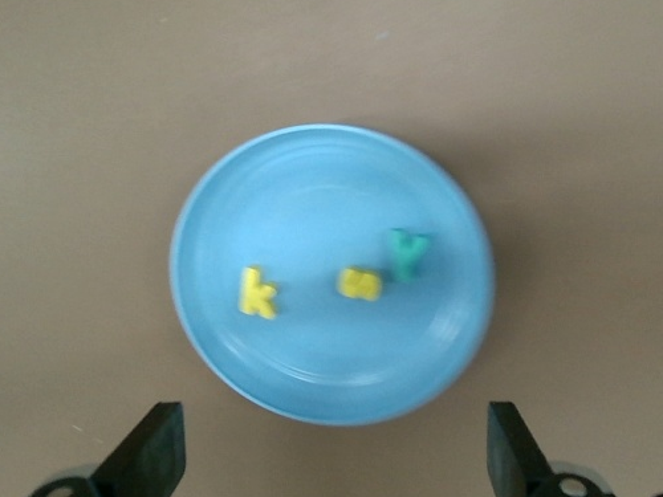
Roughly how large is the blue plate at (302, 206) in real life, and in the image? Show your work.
Physical span: about 19.8 cm
Edge pixels: (171, 275), (492, 275)
Span in pixels = 492 - 171 = 321 px
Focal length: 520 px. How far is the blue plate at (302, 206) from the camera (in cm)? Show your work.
Distance = focal length * physical span / span in pixels = 520 * 19.8 / 321 = 32.1 cm
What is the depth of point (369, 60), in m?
0.310
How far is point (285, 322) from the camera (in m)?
0.346
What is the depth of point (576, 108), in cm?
31.1
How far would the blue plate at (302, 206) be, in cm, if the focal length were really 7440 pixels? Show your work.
Distance = focal length * physical span / span in pixels = 7440 * 19.8 / 321 = 458.9 cm
